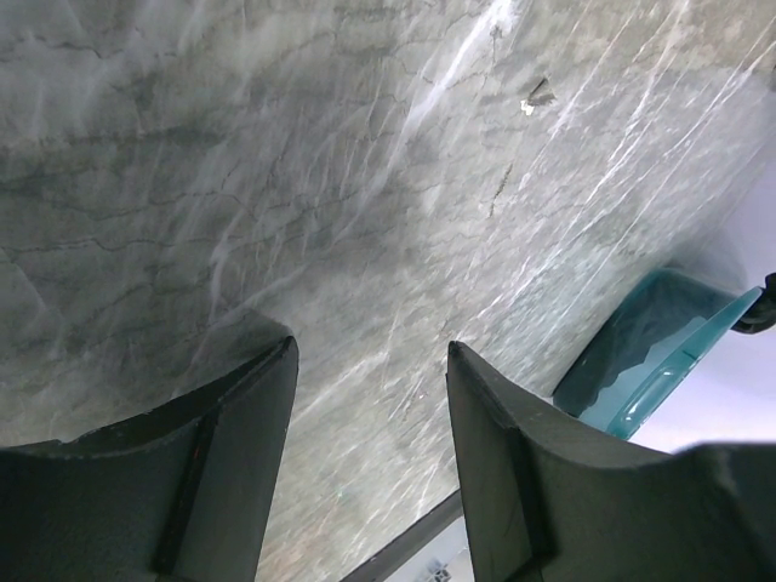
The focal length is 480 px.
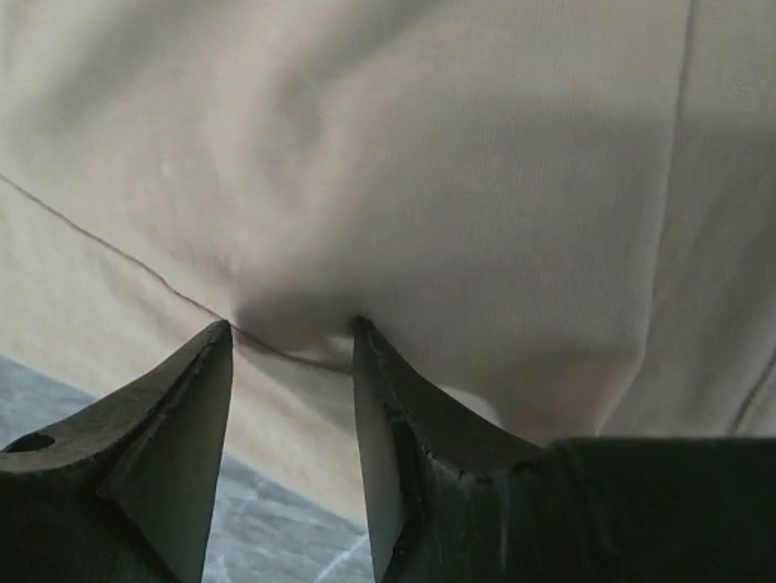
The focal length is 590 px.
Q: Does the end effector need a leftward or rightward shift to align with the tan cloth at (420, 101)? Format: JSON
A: {"value": "right"}
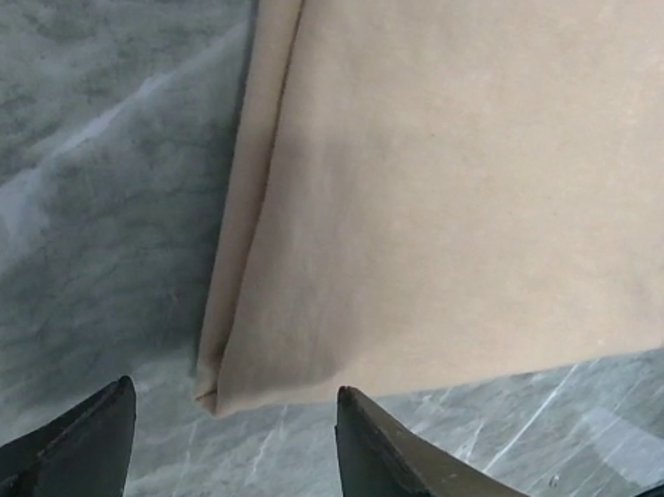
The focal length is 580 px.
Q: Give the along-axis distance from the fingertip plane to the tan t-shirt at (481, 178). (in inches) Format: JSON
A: {"value_in": 2.2}
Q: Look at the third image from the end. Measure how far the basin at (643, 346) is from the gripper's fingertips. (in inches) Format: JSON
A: {"value_in": 16.0}
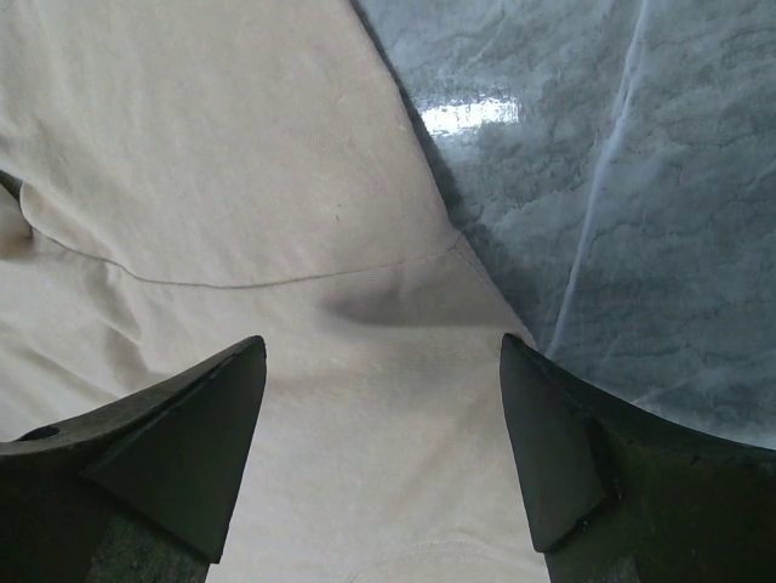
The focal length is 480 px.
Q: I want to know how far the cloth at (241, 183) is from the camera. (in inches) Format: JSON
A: {"value_in": 6.7}
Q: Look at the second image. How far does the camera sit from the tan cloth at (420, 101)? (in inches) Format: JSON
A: {"value_in": 4.5}
